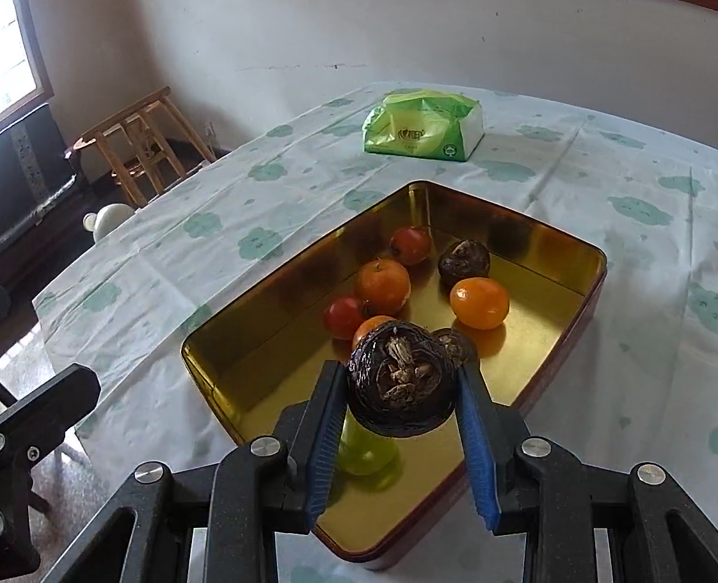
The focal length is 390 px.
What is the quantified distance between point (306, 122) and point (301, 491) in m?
0.650

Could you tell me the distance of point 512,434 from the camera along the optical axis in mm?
83

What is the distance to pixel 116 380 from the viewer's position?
288mm

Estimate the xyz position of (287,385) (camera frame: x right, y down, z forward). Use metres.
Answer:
(-0.049, 0.064, 0.259)

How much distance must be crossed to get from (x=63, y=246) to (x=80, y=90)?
4.135ft

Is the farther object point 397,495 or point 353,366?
point 397,495

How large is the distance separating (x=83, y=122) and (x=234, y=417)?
115.29 inches

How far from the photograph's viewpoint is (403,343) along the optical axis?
11.6 centimetres

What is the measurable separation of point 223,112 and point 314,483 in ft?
6.758

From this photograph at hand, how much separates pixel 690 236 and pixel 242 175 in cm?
54.9

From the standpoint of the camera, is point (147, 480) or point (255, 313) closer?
point (147, 480)

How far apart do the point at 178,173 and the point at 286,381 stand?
1.381 m

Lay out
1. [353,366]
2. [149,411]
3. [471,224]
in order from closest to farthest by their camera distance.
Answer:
[353,366], [149,411], [471,224]

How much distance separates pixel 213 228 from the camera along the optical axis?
429mm

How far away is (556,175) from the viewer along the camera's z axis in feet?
1.264

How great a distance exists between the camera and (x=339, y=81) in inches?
45.09

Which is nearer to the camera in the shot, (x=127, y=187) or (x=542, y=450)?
(x=542, y=450)

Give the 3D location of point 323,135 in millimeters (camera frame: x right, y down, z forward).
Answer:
(-57, -235, 566)

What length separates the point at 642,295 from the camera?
247 millimetres

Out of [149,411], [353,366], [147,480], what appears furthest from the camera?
[149,411]

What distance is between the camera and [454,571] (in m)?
0.156

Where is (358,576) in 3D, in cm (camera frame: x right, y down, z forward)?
(-0.4, 14.6, 16.4)

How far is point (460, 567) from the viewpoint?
0.514 feet
